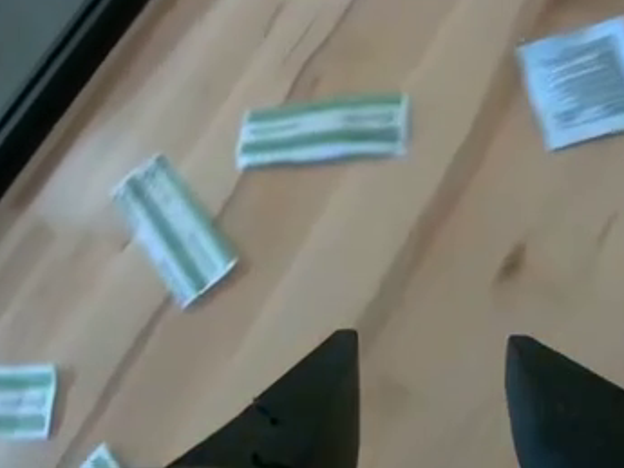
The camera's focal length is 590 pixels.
| pixel (82, 197) observed depth (inches) | 13.3 |
| camera range to pixel (214, 221) (inches) | 11.9 |
| pixel (359, 76) depth from viewpoint (inches) | 12.0 |
| more distant: pixel (492, 246) or pixel (272, 458) | pixel (492, 246) |
| pixel (56, 286) camera depth (inches) | 12.7 |
| sensor-to-pixel (246, 383) distance (inches) | 10.4 |
